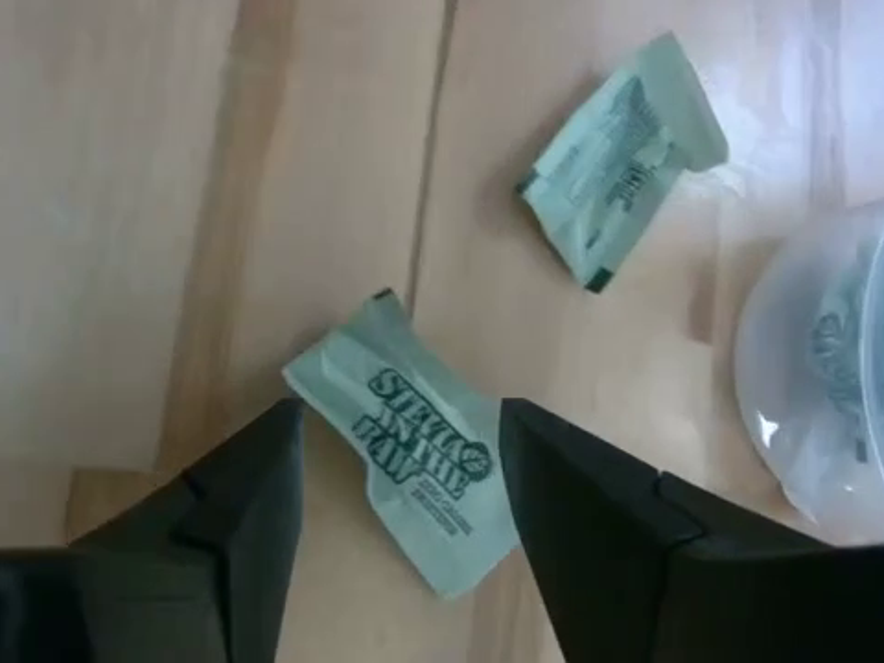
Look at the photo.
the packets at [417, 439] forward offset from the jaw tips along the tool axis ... 6 mm.
